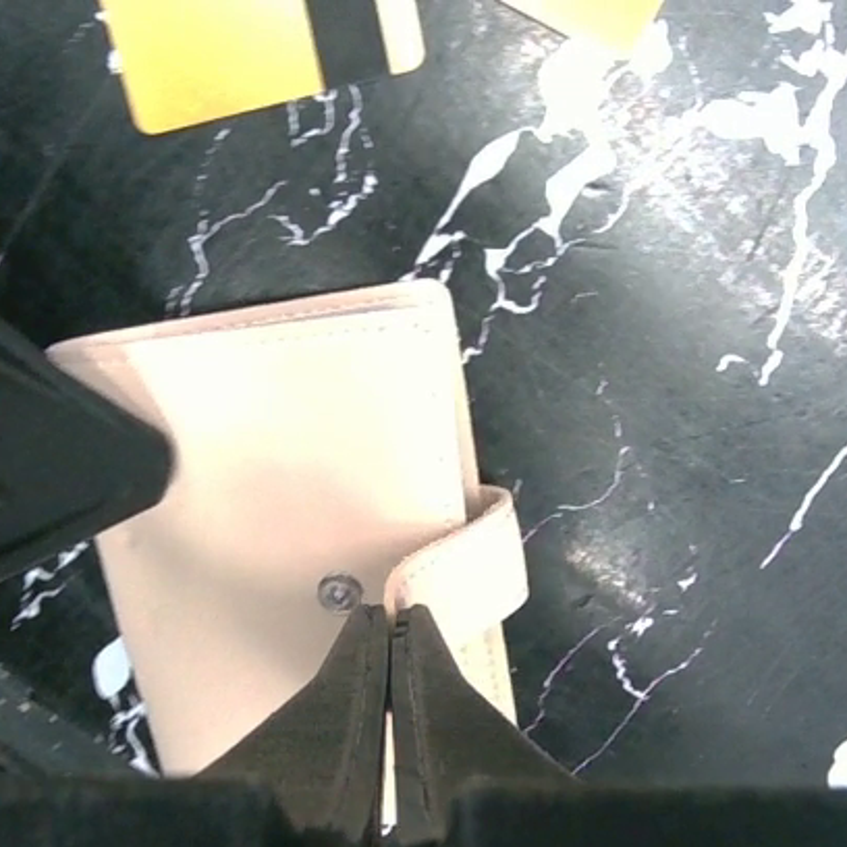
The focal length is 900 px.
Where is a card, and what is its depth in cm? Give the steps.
Pixel: (221, 57)
Endpoints: (121, 67), (416, 67)
Size in pixels = 416 - 121 = 295 px
Physical size ~ 5.4 cm
Depth = focal length * physical size / size in pixels = 900 * 5.4 / 295 = 16.5 cm
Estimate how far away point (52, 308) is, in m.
0.178
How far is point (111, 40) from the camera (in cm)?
16.1
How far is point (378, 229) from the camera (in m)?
0.170
